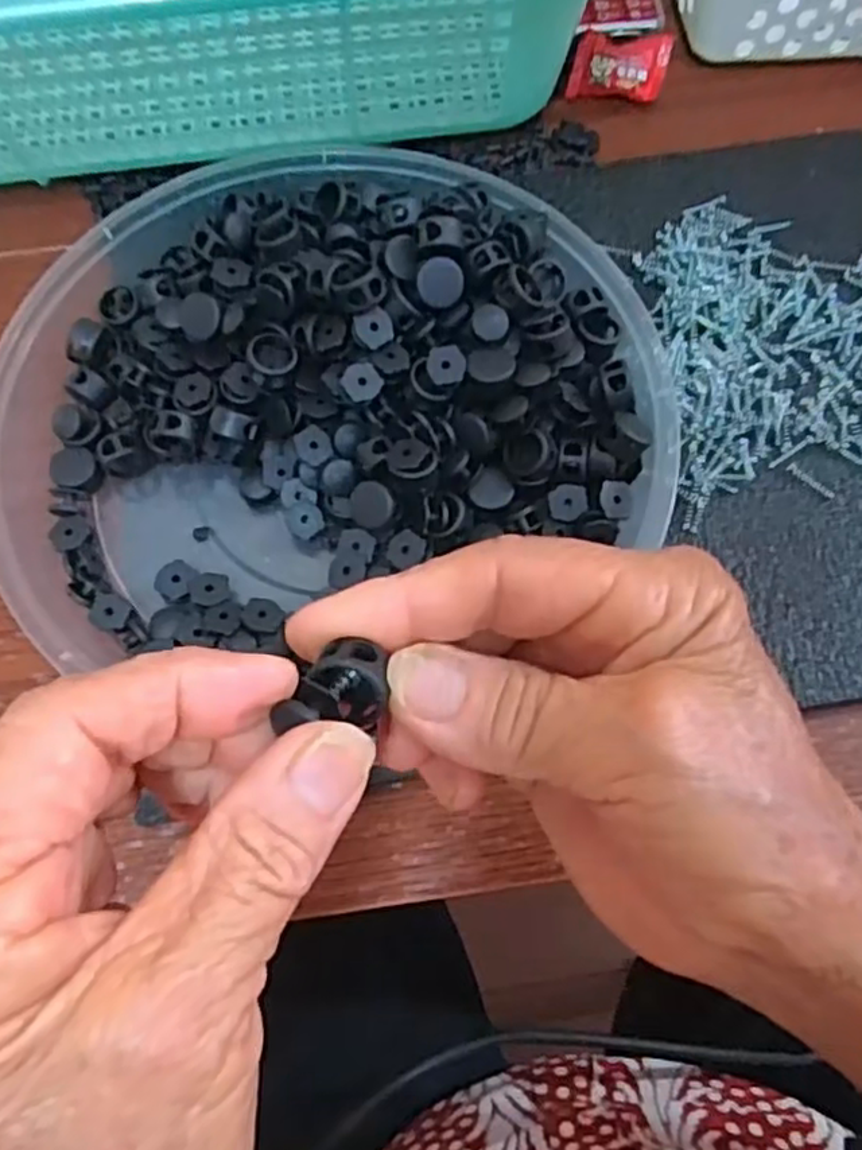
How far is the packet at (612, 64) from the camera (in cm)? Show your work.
Endpoints: (570, 68), (668, 68)
Physical span ≈ 4.6 cm
Span in pixels = 668 − 570 = 98 px
Focal length ≈ 830 px
Depth = focal length × physical span ÷ span in pixels = 830 × 4.6 ÷ 98 = 39.0 cm
